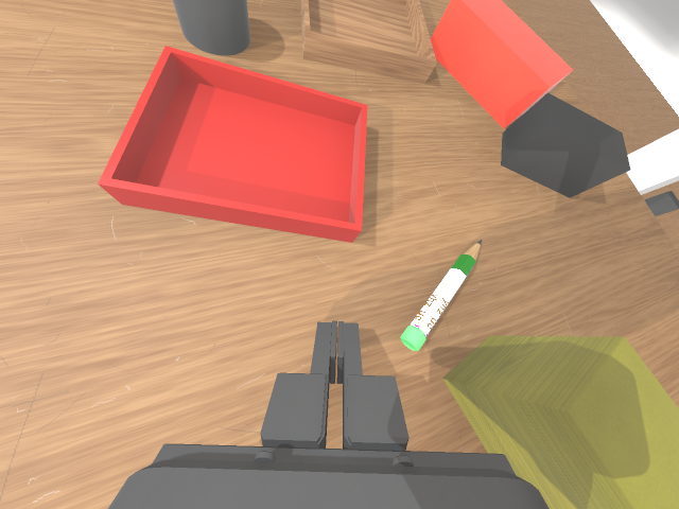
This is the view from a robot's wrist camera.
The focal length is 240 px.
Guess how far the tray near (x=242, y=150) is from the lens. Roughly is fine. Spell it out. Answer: one hundred thirty-six millimetres
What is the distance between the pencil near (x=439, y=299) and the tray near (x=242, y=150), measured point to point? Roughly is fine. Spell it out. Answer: one hundred thirty-eight millimetres
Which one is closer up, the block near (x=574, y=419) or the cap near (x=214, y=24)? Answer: the block
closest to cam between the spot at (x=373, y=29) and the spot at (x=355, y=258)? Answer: the spot at (x=355, y=258)
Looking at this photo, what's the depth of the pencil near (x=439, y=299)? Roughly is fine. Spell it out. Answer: one hundred twenty-nine millimetres
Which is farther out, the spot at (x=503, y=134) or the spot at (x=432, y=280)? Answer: the spot at (x=503, y=134)
